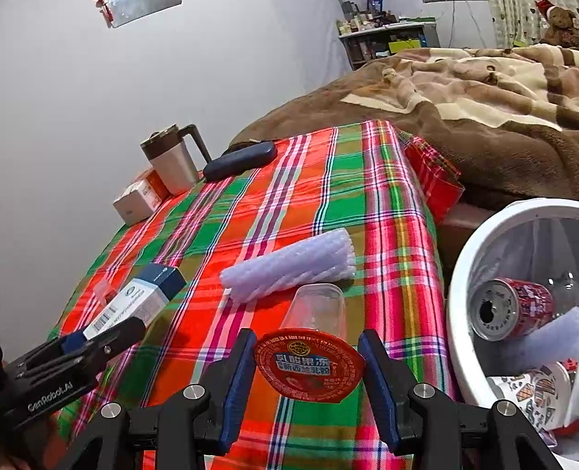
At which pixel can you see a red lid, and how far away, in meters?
[311, 362], 0.098 meters

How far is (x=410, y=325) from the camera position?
168 millimetres

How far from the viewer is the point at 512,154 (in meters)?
0.346

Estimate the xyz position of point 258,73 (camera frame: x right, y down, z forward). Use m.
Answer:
(-0.187, -0.934, 1.460)

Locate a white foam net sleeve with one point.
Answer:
(292, 264)

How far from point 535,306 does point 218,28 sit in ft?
5.476

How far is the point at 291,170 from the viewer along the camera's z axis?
0.427m

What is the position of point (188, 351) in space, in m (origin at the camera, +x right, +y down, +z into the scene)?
(-0.090, 0.100, 0.228)

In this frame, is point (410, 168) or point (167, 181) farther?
point (167, 181)

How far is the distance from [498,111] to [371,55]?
1.904m

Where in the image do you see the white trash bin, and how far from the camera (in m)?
(460, 284), 0.170 m

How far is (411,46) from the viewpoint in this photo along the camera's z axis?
66.40 inches

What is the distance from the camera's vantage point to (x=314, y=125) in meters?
0.586

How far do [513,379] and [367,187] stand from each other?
24.6cm

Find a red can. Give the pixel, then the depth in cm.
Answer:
(511, 306), 15.5 cm

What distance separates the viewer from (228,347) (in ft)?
0.707

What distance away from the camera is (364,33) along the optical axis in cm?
181.1

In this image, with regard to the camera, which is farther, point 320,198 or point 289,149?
point 289,149

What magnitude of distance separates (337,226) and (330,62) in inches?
82.66

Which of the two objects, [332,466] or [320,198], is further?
[320,198]

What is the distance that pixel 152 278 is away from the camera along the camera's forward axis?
214mm
